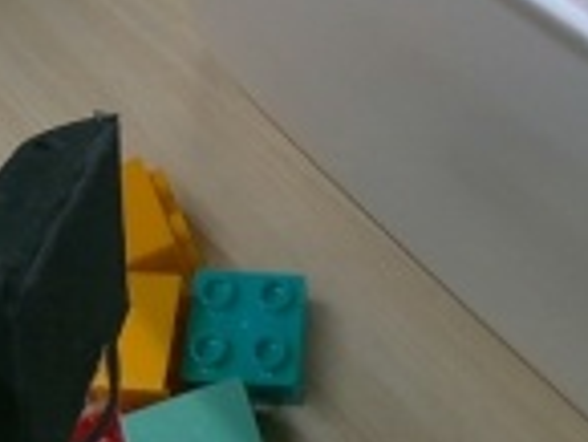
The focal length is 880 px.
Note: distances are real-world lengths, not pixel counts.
As the crow flies, the spot at (533, 403) to the spot at (383, 261) is 5.8 centimetres.
As the crow flies, the spot at (354, 241) to the spot at (156, 334) is 7.2 centimetres.
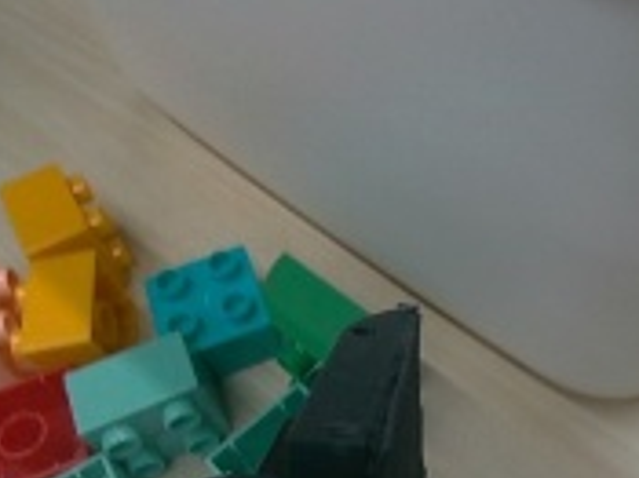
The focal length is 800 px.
As the crow flies, the spot at (385, 304) to the spot at (513, 465) is 6.8 centimetres.
As the crow flies, the spot at (356, 399) to the spot at (392, 27) is 9.2 centimetres.
